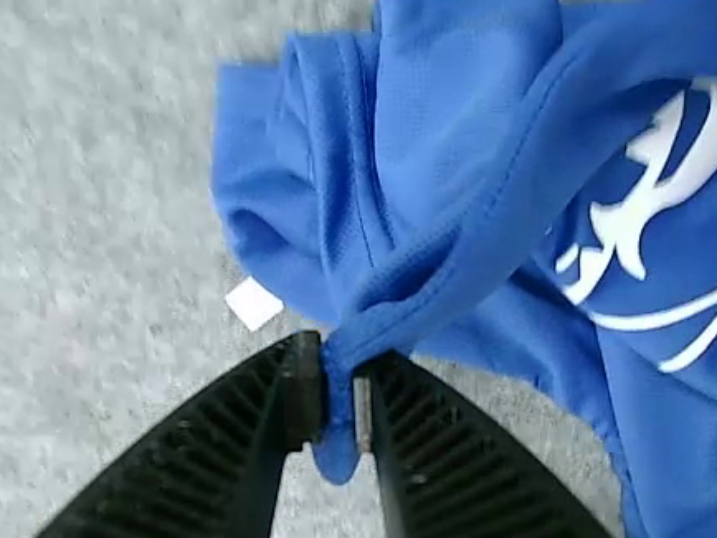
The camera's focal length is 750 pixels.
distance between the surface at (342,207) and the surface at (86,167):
97 millimetres.
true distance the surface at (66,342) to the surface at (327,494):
107 millimetres.
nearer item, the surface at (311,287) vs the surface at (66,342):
The surface at (311,287).
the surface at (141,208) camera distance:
253 millimetres.
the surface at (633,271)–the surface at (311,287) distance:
96 millimetres.
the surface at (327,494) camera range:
271 millimetres.
